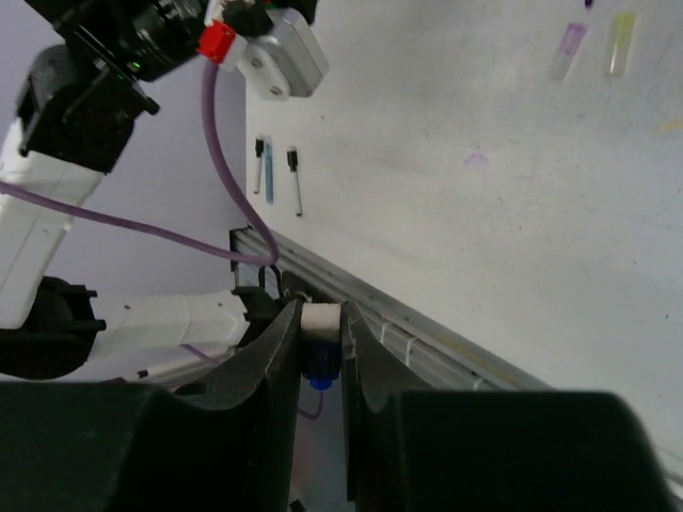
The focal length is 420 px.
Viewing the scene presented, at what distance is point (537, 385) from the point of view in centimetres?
39.6

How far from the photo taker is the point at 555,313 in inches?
14.57

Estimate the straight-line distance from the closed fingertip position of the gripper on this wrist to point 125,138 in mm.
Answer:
250

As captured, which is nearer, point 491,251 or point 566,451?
point 566,451

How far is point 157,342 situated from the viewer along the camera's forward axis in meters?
0.506

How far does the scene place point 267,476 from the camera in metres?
0.072

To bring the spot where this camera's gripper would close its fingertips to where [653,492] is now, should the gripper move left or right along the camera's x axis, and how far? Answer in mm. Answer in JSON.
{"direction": "right", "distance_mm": 29}

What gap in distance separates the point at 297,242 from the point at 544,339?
43.6 cm

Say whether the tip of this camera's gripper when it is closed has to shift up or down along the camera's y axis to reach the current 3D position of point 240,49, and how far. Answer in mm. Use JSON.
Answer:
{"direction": "up", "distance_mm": 124}

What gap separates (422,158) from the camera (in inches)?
18.24

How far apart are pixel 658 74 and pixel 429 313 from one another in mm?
305

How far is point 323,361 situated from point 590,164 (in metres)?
0.304

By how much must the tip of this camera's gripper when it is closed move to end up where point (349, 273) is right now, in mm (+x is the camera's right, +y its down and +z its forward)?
(17, 0, 459)

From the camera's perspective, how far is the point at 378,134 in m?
0.513

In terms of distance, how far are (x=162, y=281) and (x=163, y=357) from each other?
0.527 feet

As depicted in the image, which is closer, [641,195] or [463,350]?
[641,195]

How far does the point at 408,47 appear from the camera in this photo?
1.486 feet

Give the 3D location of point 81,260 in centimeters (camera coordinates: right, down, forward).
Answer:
(-47.2, -0.3, 75.2)

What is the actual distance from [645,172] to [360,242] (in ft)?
1.118

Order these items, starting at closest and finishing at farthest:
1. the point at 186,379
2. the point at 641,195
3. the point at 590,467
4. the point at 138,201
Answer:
the point at 590,467 → the point at 641,195 → the point at 138,201 → the point at 186,379

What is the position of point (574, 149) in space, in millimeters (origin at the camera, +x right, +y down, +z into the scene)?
(188, -91, 335)

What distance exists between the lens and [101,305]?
46.4 centimetres

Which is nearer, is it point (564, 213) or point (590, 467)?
point (590, 467)

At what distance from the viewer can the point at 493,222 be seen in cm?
40.5

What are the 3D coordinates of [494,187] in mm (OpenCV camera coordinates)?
(146, -72, 398)

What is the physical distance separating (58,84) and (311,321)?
0.269 m

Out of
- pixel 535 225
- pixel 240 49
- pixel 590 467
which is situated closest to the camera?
pixel 590 467
